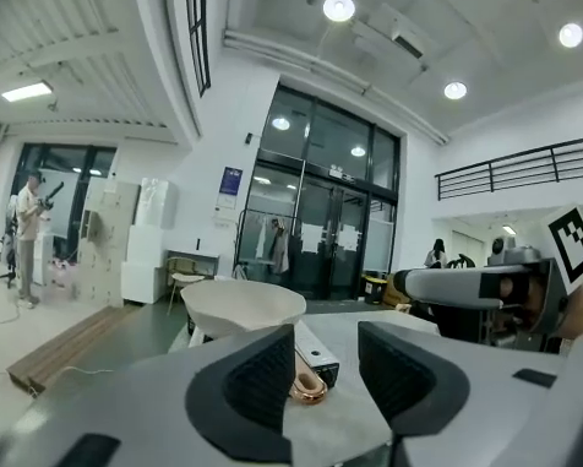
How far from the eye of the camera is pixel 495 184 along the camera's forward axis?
2.354 meters

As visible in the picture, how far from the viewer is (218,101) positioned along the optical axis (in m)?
2.712

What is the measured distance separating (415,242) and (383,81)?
3802 millimetres

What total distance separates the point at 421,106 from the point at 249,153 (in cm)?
423.1

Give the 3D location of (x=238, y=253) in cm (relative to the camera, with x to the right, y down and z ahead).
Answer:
(-81.5, 29.6, 283.7)

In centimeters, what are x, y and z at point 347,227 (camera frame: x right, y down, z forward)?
(107.6, -12.1, 348.2)

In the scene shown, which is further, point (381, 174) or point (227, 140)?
point (381, 174)

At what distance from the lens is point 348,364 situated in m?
0.447

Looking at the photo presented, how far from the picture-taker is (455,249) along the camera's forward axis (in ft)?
13.444

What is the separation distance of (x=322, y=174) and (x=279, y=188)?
0.840 metres

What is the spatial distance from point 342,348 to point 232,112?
348.4cm

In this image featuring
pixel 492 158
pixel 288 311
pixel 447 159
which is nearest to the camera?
pixel 288 311

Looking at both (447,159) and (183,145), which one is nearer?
(183,145)

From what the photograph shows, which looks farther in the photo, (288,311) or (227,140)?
(227,140)

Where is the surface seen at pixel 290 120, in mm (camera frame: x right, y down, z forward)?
(-71, -2200, 3329)

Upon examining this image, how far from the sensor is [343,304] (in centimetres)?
322.5

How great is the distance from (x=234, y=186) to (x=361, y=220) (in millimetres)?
2468

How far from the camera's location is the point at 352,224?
11.539 ft

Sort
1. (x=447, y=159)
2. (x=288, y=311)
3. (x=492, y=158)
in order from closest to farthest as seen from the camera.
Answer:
(x=288, y=311) < (x=492, y=158) < (x=447, y=159)

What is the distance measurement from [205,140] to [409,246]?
174.38 inches

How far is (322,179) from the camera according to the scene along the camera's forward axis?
132.86 inches

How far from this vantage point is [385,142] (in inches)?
153.45

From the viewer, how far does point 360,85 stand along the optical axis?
302.5 centimetres
